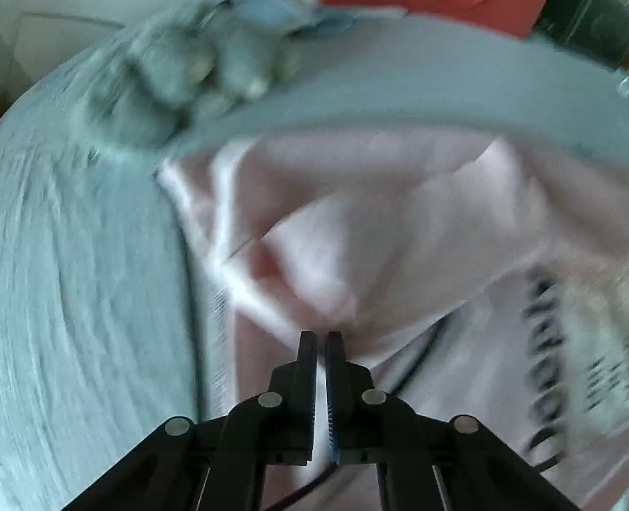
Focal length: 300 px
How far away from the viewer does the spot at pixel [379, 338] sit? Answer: around 13 centimeters
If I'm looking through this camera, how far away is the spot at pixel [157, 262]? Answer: around 15 centimeters
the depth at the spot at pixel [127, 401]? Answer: around 13 centimeters
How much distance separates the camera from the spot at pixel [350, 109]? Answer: around 19 centimeters
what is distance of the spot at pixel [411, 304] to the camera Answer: around 13 centimeters
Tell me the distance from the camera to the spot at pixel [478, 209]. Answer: around 15 centimeters
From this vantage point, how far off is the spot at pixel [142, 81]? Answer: around 15 centimeters
